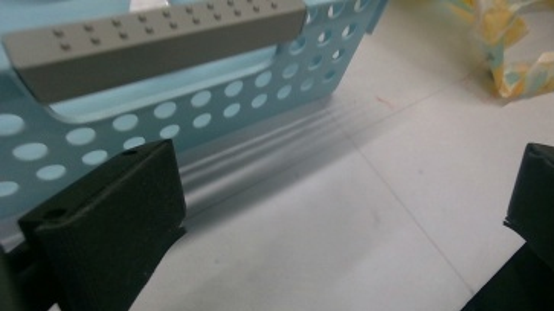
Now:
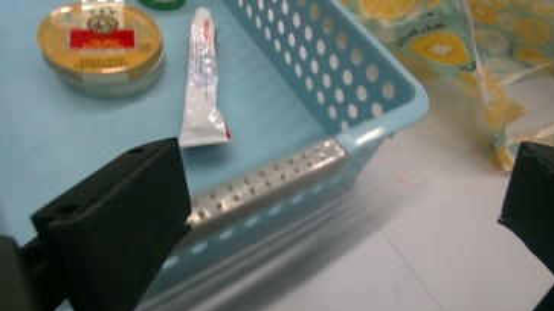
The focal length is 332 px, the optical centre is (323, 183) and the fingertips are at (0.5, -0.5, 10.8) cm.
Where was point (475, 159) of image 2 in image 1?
[468, 86]
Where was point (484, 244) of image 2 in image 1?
[476, 171]
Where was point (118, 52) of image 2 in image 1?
out of view
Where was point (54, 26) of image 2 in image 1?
out of view
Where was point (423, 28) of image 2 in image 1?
out of view
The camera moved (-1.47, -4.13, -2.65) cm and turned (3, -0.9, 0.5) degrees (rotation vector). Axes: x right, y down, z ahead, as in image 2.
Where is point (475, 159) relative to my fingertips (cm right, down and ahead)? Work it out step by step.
In image 1: (468, 86)
Lens distortion: small
Without the rotation = (468, 86) rotated by (-3, 0.9, -0.5) degrees = (471, 103)
Shift in y = 103 - 159 = -56 px
Pixels from centre = 103 - 183 = -80 px
Depth = (focal length * move down - pixels from centre * move ahead) / shift = (332 * (-4.13) - (-80) * (-2.65)) / (-56) = (-1371.16 - 212) / (-56) = -1583.16 / (-56) = 28.3 cm
Right of the camera = (x - centre x) * depth / focal length = (475 - 323) * 28.3 / 332 = 13.0 cm
Down from the camera = (y - centre y) * depth / focal length = (159 - 183) * 28.3 / 332 = -2.0 cm
Offset = (right, down, depth) - fingertips = (13.0, -2.0, 28.3) - (0.5, -0.5, 10.8) = (12.5, -1.5, 17.5) cm
Between the fingers? no
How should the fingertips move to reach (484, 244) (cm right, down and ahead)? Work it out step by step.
In image 1: (476, 171)
Lens distortion: small
Without the rotation = (476, 171) rotated by (-3, 0.9, -0.5) degrees = (482, 187)
Shift in y = 187 - 244 = -57 px
Pixels from centre = 187 - 183 = 4 px
Depth = (focal length * move down - pixels from centre * move ahead) / shift = (332 * (-4.13) - 4 * (-2.65)) / (-57) = (-1371.16 - (-10.6)) / (-57) = -1360.56 / (-57) = 23.9 cm
Right of the camera ≈ 11.7 cm
Down from the camera ≈ 4.5 cm
Offset = (right, down, depth) - fingertips = (11.7, 4.5, 23.9) - (0.5, -0.5, 10.8) = (11.2, 5.0, 13.1) cm
Between the fingers? no
